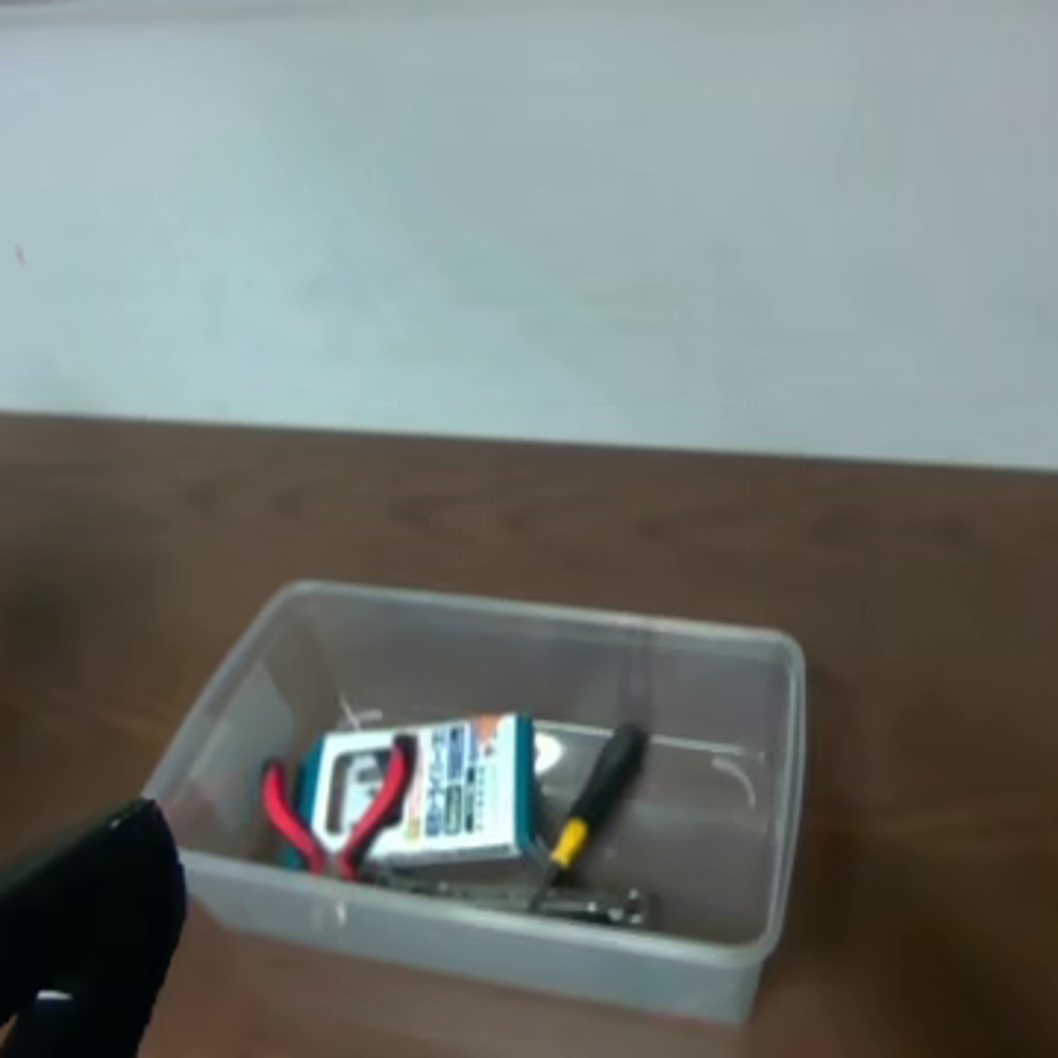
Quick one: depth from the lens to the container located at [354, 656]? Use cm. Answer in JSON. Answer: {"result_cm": 60.2}
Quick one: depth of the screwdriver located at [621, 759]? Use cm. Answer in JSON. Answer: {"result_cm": 56.0}
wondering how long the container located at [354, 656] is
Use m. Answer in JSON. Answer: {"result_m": 0.316}
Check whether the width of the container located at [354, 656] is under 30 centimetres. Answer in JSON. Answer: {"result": true}
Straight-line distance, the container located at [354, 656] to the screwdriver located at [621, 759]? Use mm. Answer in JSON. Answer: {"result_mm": 181}
